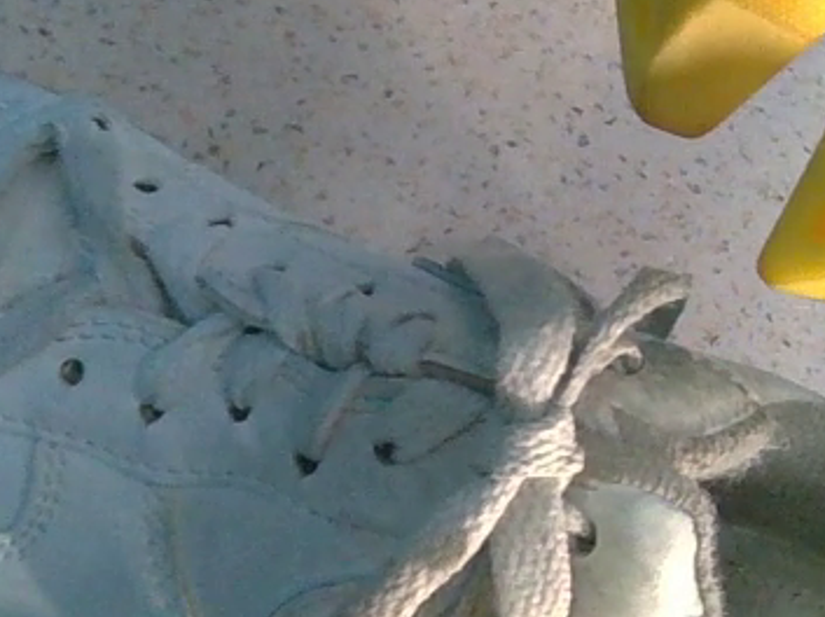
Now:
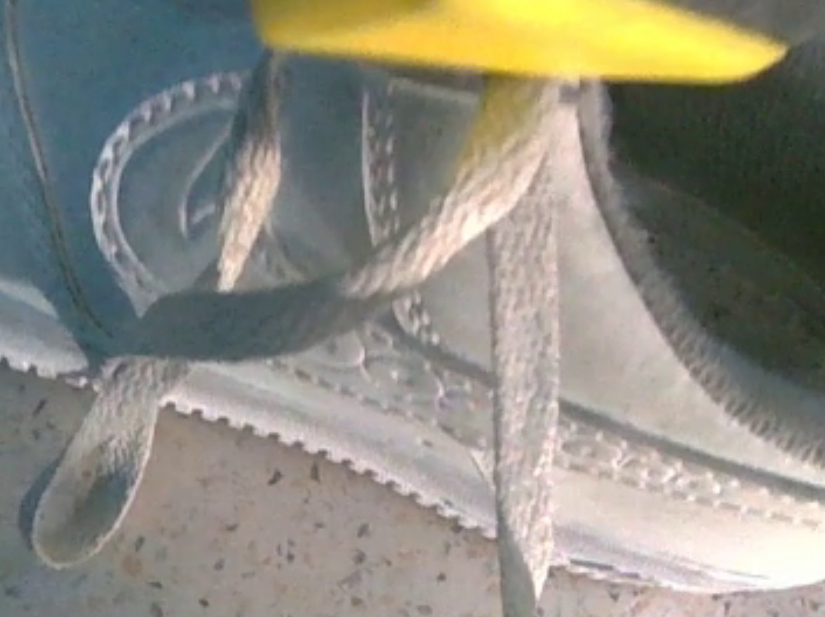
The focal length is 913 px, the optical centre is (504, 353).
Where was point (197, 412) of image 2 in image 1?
out of view
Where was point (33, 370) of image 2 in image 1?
out of view
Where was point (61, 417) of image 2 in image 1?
out of view
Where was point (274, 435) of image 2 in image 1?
out of view
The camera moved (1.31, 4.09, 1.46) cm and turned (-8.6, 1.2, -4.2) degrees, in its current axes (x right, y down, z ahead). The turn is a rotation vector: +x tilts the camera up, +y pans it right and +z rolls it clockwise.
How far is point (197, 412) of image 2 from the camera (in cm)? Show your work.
Match in image 1: out of view, so can't triangulate
Depth: about 17.0 cm
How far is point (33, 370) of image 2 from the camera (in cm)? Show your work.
Match in image 1: out of view, so can't triangulate
Depth: about 16.4 cm
